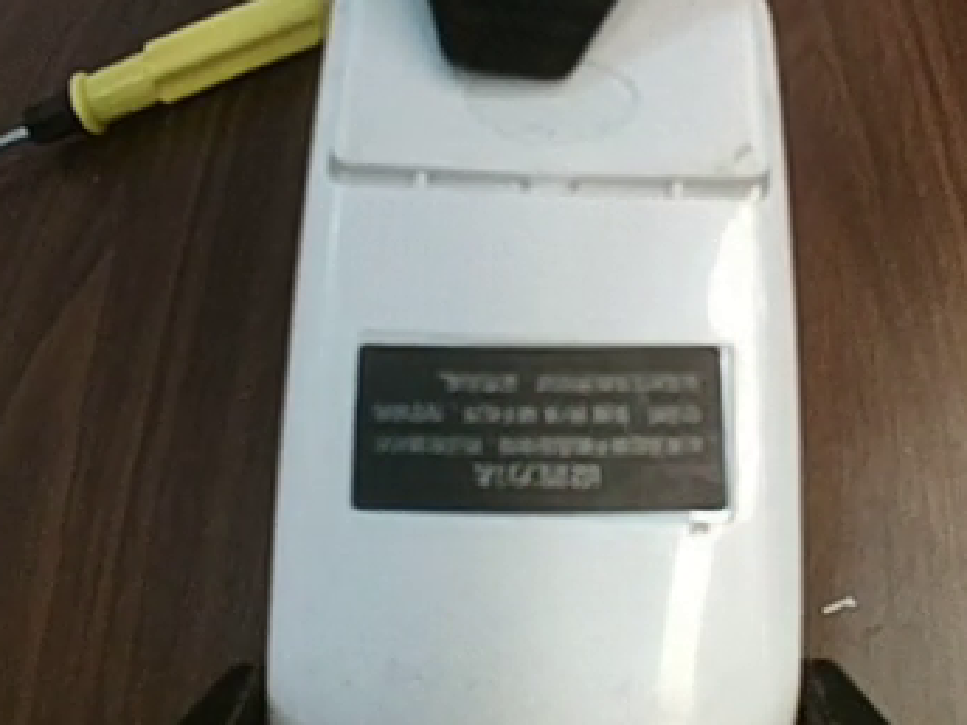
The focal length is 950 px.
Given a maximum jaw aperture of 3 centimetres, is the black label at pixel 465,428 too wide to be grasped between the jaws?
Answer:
No.
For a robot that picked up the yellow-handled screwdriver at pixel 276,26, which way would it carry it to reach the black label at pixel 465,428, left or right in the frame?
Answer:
right
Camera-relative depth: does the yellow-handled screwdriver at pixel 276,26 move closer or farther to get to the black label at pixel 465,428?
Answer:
closer
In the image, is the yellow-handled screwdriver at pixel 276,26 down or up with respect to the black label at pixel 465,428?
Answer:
up
